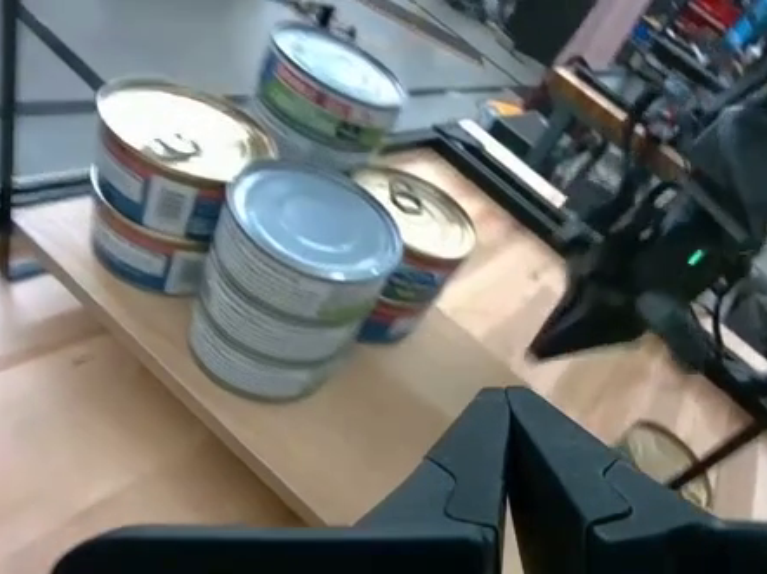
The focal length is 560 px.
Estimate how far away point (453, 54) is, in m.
4.32
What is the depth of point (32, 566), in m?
0.24
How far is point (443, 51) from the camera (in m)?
4.27
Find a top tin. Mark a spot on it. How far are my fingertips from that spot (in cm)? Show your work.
Where the fingertips would meet: pixel (510, 415), depth ≈ 11.0 cm
Top tin: pixel (309, 217), depth ≈ 26.4 cm
Forward = object depth - fingertip depth = 26.4 - 11.0 = 15.4 cm
Right of the fingertips ≈ -8.0 cm
Down from the fingertips ≈ -6.6 cm
Distance = √(forward² + right² + down²) = √(15.4² + (-8.0)² + (-6.6)²) = 18.6 cm
